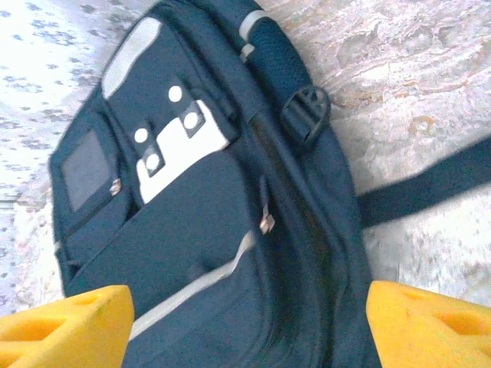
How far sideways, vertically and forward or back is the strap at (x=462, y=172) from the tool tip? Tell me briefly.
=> Move 12.7 cm right, 0.4 cm up and 9.2 cm forward.
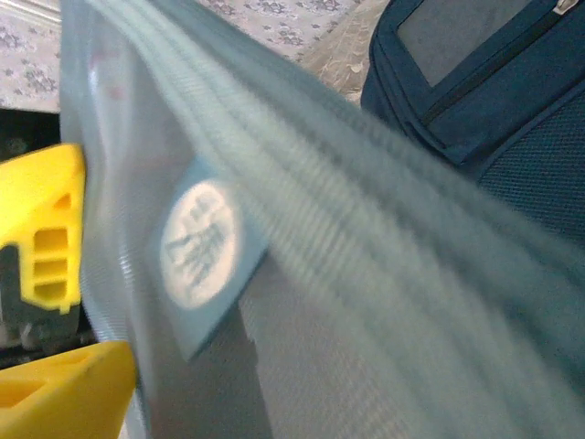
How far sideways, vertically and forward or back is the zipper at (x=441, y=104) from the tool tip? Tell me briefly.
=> Move 10.0 cm right, 4.0 cm up and 18.2 cm forward.
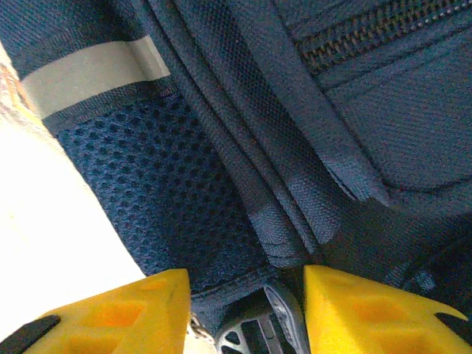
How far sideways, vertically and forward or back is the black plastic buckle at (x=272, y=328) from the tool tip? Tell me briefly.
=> Move 0.9 cm right, 1.9 cm down and 0.1 cm back.
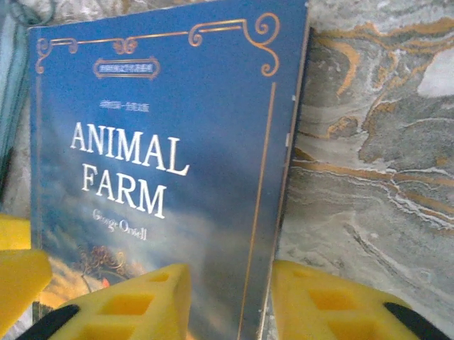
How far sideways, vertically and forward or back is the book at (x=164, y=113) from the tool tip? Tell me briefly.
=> Move 2.4 cm left, 4.7 cm up and 3.1 cm forward.
